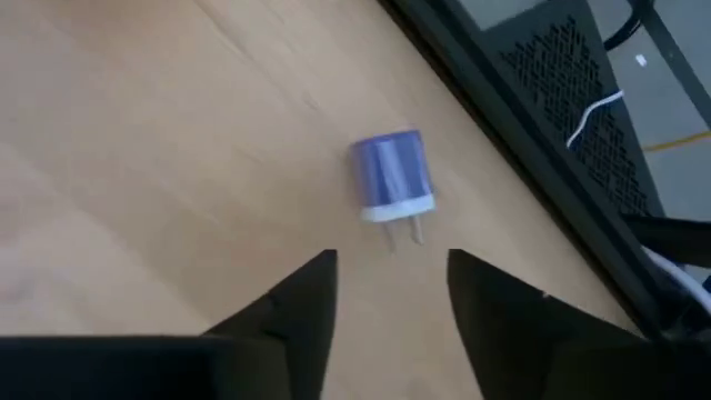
Input: How far laterally do the gripper fingers have to travel to be aligned with the black frame rail seen at <522, 122>?
Output: 7.0 cm right
Input: How far ahead of your fingertips is the small purple plug block seen at <391, 176>, counting only the way the gripper faces?
Output: ~4.8 cm
Input: How deep is the black frame rail seen at <522, 122> relative to the fingertips, in the gripper's pointing direction?
Output: ~8.3 cm
